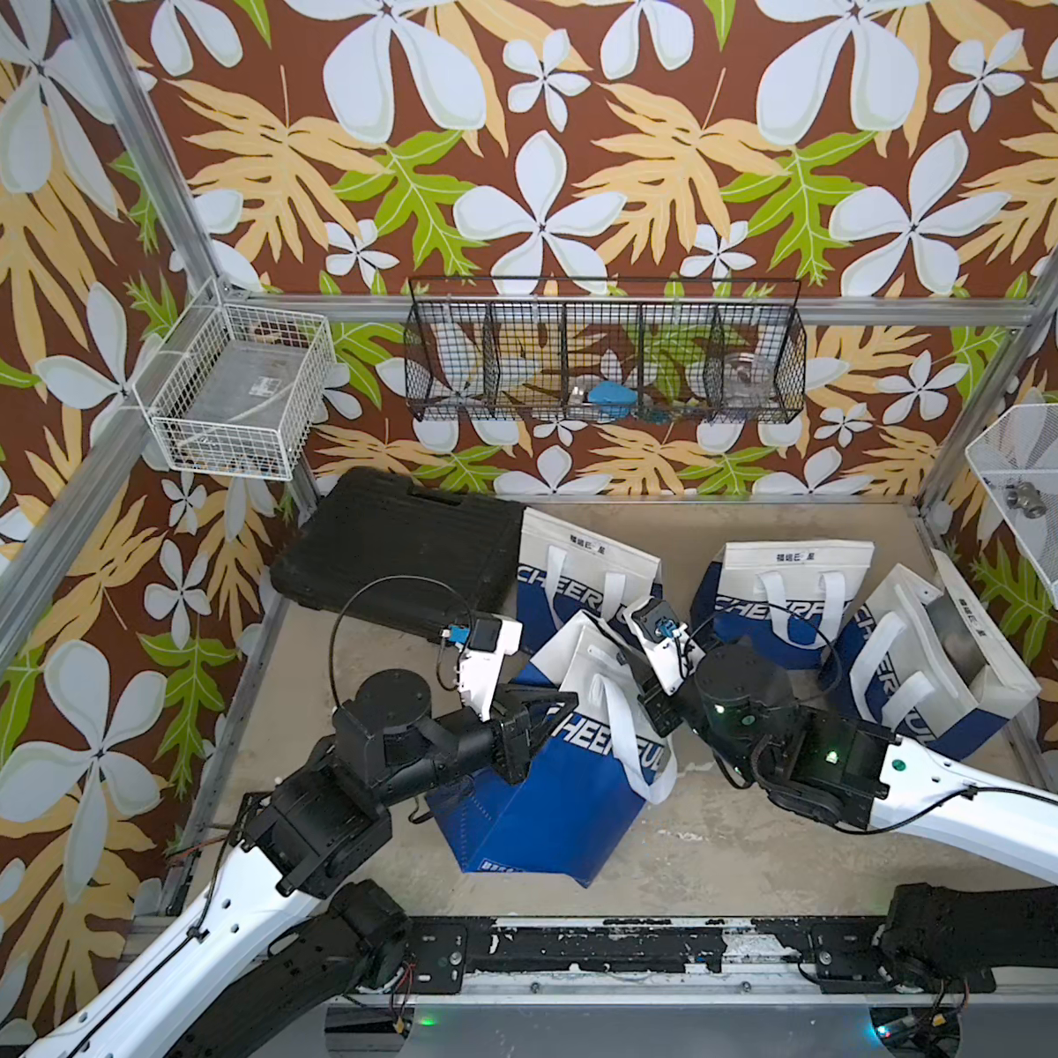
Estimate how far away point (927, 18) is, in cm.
70.4
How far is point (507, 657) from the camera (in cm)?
57.9
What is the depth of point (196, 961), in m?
0.437
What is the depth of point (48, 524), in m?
0.636
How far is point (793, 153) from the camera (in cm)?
80.5
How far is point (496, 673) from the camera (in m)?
0.572
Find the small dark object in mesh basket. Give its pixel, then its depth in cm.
(1025, 496), 86.5 cm
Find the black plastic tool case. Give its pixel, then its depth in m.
(381, 551), 1.052 m
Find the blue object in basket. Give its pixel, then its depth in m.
(613, 398), 0.964 m
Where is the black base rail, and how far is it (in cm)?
(578, 955), 76.4 cm
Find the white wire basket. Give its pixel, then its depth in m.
(229, 386), 0.871 m
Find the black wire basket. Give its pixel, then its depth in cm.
(569, 349), 99.2 cm
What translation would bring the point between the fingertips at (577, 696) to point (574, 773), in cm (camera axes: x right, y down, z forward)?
-0.4, 8.2, 1.8
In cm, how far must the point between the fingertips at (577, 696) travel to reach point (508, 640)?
10.8
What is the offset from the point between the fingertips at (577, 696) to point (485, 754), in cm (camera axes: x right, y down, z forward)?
-8.1, 3.6, -7.1
